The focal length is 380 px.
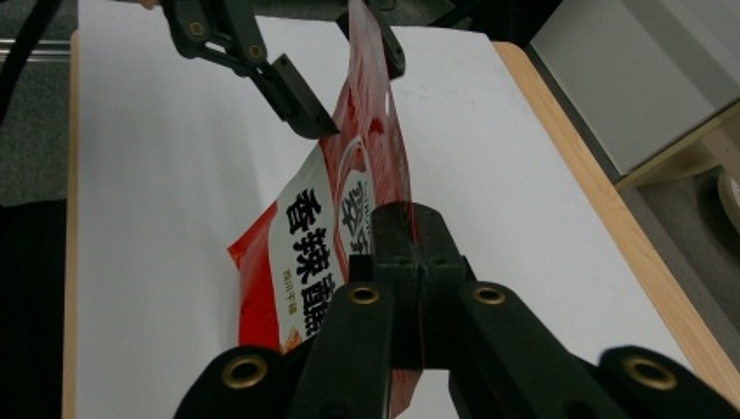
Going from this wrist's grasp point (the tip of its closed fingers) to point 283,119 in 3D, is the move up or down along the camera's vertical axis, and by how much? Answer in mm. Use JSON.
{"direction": "up", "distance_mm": 49}

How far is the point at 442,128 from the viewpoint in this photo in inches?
17.05

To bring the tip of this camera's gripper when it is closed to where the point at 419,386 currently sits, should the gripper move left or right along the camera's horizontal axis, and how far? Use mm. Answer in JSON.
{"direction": "right", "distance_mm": 29}

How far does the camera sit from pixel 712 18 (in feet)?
3.53

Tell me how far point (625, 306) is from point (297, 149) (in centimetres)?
36.2

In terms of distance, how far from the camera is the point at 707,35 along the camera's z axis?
109.1 centimetres

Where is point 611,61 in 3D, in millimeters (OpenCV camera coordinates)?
(845, -513, 1312)

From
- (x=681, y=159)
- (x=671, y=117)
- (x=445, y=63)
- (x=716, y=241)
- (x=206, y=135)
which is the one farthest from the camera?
(x=716, y=241)

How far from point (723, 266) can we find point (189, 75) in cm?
184.3

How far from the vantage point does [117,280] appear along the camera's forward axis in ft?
0.86

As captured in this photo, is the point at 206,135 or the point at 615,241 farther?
the point at 615,241

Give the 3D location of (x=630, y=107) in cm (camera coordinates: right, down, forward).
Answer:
(90.6, -35.2, 130.3)

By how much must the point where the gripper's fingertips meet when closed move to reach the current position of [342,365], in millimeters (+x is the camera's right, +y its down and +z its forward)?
(-13, 16, -57)

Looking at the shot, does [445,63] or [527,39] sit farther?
[527,39]

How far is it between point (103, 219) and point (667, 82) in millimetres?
1524

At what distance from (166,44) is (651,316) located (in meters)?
0.56

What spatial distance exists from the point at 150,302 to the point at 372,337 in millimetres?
253

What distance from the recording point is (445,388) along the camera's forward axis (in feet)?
0.95

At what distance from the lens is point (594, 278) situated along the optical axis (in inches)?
15.20

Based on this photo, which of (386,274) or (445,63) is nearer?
(386,274)

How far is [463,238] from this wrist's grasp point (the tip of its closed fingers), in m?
0.27

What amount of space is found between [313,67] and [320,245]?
0.29m

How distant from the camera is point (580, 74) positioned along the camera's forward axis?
141.5 centimetres

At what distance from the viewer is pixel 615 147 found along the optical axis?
1.39 meters

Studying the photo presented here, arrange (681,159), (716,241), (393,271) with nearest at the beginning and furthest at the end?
(393,271)
(681,159)
(716,241)

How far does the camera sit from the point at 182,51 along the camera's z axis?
0.494 feet

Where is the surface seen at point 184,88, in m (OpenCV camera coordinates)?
(-0.176, -0.115, 0.358)
